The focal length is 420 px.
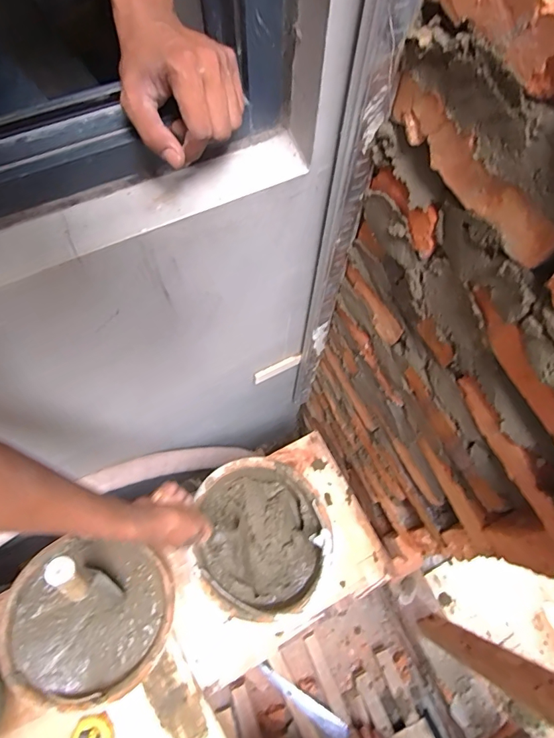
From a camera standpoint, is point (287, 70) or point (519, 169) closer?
point (519, 169)

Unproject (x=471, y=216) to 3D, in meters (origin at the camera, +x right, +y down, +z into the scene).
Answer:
(0.153, -0.120, 0.331)

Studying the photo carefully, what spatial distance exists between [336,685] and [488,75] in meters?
1.46

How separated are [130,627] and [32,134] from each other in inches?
26.91

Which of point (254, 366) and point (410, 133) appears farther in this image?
point (254, 366)

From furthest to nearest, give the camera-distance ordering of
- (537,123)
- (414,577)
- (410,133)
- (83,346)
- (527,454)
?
(414,577)
(83,346)
(527,454)
(410,133)
(537,123)

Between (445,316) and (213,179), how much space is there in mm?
263

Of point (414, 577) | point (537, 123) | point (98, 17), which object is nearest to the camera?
point (537, 123)

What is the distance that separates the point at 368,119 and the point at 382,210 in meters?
0.09

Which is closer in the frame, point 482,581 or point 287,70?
point 287,70

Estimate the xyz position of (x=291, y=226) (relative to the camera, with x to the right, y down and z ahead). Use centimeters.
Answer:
(1.6, -16.3, 48.0)

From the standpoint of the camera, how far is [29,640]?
651 mm

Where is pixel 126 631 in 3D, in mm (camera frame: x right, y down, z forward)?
(-238, 414, 664)

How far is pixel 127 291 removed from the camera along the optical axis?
444 millimetres

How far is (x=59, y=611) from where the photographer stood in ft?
2.21

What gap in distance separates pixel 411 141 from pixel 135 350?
391mm

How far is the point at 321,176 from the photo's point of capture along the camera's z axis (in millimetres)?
429

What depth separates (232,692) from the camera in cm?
120.5

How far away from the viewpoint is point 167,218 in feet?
1.29

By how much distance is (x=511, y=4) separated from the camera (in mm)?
238

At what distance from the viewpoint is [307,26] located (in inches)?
12.86

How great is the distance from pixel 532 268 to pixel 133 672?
73.4cm

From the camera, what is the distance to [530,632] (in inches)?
45.76
